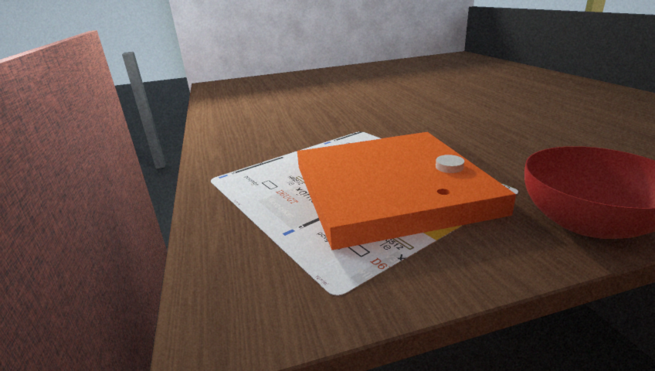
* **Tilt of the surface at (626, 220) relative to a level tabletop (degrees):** 80°
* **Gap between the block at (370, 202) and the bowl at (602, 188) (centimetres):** 1.2 centimetres
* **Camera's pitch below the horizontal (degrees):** 28°
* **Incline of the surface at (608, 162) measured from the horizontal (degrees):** 78°
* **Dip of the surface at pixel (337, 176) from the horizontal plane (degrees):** 0°
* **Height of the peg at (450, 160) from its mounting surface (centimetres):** 1.0 centimetres
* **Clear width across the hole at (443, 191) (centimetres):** 1.5 centimetres
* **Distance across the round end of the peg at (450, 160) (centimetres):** 3.5 centimetres
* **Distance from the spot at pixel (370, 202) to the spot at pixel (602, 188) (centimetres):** 27.2 centimetres
